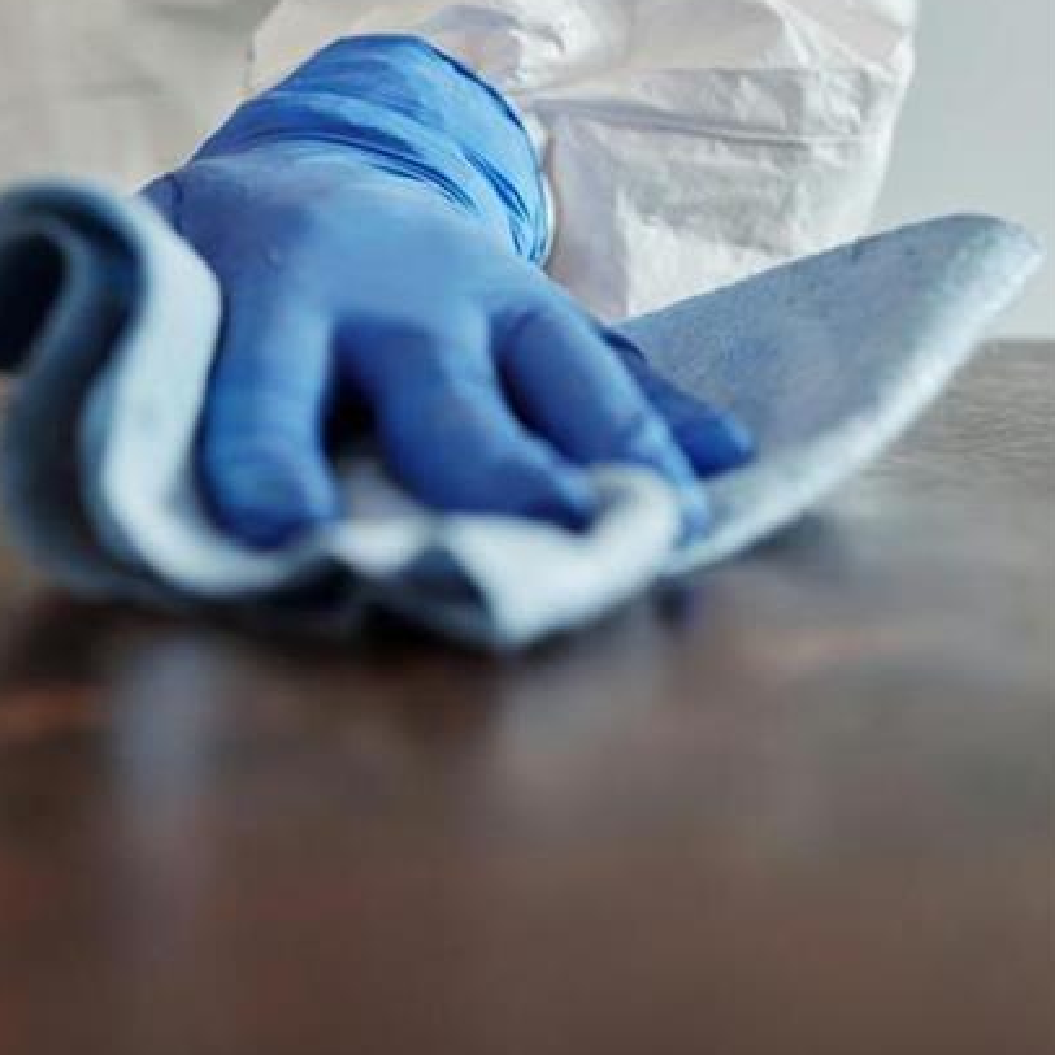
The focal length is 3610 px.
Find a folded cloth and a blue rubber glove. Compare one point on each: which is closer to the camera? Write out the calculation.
Folded cloth: pixel (391, 549), depth: about 79.0 cm
Blue rubber glove: pixel (409, 307), depth: about 89.9 cm
Compare the depths: 79.0 < 89.9
Closer to the camera: folded cloth
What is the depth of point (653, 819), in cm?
72.2
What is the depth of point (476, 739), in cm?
75.5
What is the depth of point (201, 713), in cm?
77.1
